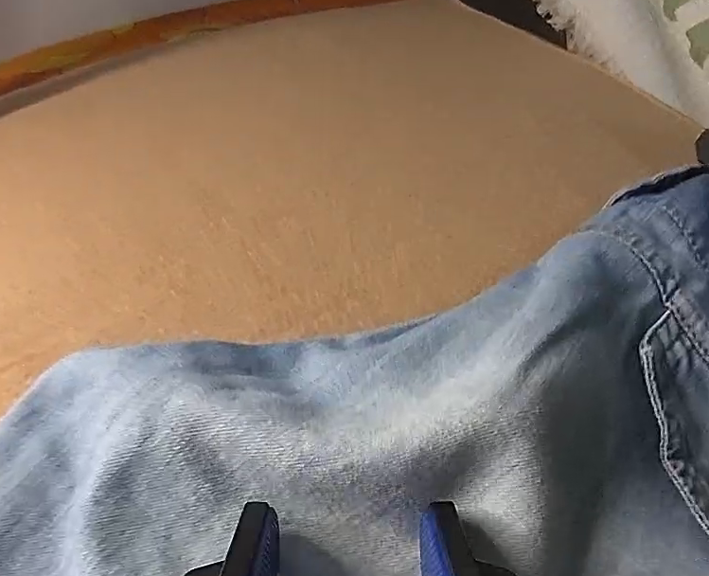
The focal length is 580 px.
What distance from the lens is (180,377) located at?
148 mm

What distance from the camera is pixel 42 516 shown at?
4.71 inches

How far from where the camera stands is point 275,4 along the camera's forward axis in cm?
45.0

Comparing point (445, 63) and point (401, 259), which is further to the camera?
point (445, 63)

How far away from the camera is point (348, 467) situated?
0.410ft

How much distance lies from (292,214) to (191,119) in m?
0.10

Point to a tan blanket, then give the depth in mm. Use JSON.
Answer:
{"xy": [170, 194], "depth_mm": 246}

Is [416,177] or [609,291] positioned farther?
[416,177]

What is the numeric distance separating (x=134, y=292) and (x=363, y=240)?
9.1 cm

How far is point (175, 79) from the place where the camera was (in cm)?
33.9

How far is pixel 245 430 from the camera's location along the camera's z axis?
0.436 feet

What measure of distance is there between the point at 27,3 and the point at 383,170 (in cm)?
28.5

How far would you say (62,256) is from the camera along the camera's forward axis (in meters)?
0.21

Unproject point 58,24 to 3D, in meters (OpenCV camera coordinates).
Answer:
(-0.210, -0.198, 0.351)

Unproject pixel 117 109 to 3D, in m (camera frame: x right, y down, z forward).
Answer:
(-0.134, -0.106, 0.305)

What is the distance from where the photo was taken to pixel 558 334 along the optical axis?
145mm

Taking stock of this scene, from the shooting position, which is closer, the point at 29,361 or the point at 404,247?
the point at 29,361

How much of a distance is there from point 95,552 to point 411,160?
0.23 metres
